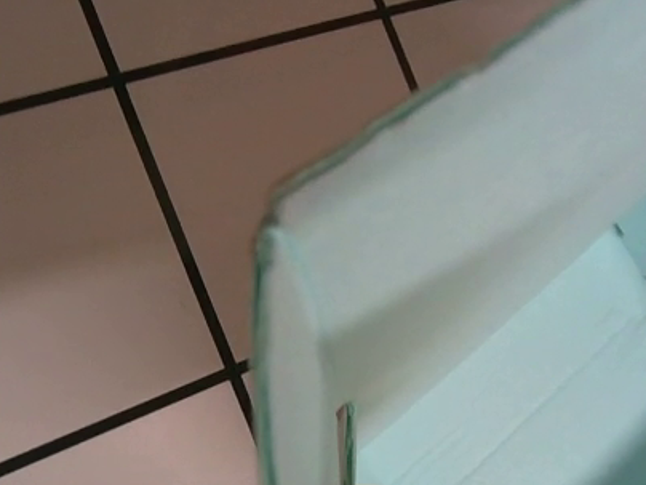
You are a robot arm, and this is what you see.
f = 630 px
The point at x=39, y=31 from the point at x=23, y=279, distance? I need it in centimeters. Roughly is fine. Around 8 centimeters.
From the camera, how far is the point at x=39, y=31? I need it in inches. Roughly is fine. Its depth is about 8 inches.
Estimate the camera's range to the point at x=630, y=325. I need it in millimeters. The camera is 243 millimeters from the point at x=630, y=325.
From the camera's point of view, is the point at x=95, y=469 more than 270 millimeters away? no
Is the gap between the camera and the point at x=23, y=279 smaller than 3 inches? no
